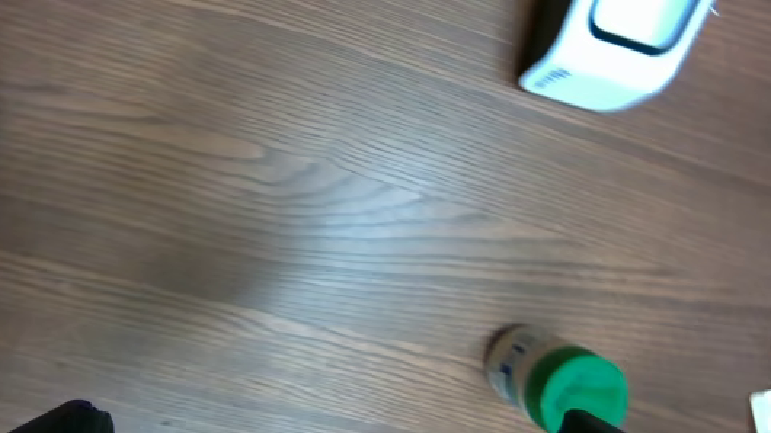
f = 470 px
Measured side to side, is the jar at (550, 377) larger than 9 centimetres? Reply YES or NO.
NO
